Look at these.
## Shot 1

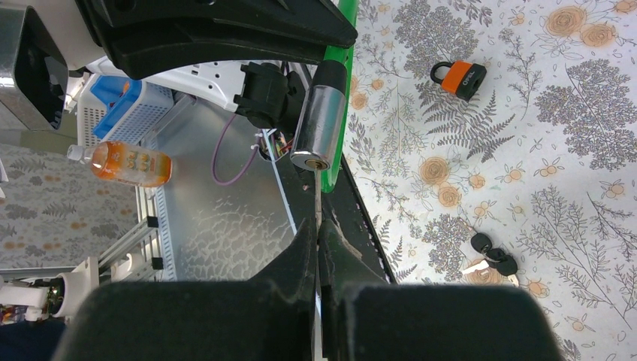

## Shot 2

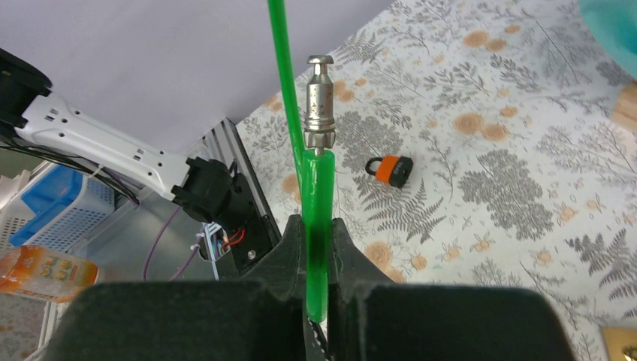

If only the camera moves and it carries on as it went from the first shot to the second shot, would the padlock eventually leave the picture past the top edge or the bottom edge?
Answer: the bottom edge
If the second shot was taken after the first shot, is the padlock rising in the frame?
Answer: no
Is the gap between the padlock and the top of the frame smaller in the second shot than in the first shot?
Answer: no
